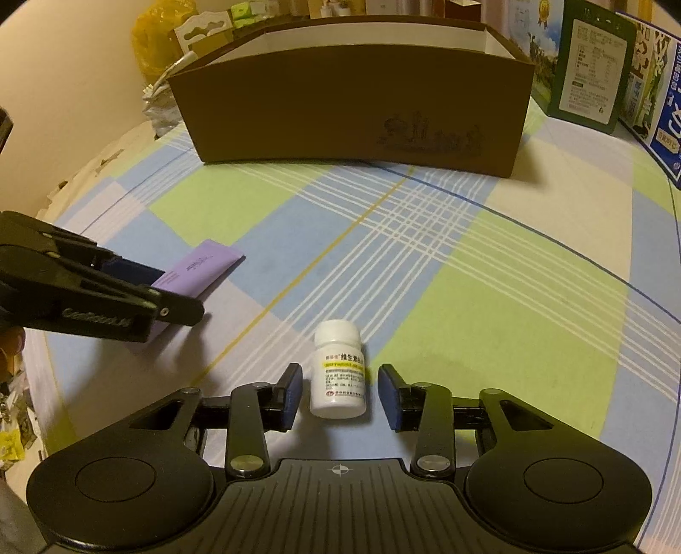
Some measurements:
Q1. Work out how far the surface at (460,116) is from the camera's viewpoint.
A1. ~220 mm

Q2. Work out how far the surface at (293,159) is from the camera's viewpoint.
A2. ~308 mm

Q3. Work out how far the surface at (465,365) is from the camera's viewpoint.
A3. ~168 mm

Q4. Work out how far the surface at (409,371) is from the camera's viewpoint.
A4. ~171 mm

